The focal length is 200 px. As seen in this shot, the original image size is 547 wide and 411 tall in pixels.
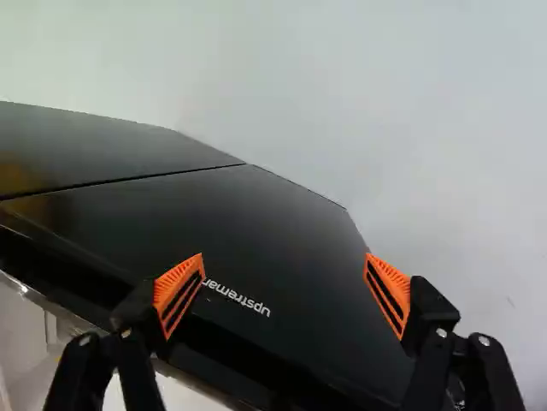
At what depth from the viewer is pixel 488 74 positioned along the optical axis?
68.7 centimetres

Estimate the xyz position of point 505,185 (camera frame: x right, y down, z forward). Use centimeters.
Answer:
(86.9, -11.5, 77.0)

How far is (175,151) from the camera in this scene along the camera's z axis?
1.827ft

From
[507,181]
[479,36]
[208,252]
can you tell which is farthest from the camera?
[507,181]

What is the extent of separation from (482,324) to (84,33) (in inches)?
88.68

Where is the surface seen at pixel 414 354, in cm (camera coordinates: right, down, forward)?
(7.4, 7.8, 11.3)

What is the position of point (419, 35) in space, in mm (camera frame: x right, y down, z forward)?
(478, -625, 689)

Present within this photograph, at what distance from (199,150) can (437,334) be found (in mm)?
775

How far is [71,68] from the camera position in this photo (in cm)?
91.0

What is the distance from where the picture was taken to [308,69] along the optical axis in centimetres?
77.1

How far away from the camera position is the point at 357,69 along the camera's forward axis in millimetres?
747

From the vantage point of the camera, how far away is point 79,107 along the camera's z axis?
0.96 m

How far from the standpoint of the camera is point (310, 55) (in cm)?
75.7

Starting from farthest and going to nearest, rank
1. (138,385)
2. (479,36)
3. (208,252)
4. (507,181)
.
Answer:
1. (507,181)
2. (479,36)
3. (208,252)
4. (138,385)

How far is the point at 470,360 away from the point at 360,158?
2.685 ft

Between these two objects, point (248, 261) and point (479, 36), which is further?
point (479, 36)

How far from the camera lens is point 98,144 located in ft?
1.25

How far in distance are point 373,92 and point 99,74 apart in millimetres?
1199

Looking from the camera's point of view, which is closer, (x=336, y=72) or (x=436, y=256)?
(x=336, y=72)

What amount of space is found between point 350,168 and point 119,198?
2.567 feet

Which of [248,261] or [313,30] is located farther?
[313,30]

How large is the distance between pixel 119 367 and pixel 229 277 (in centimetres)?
12.5

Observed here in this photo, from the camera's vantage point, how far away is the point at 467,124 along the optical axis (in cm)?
73.8
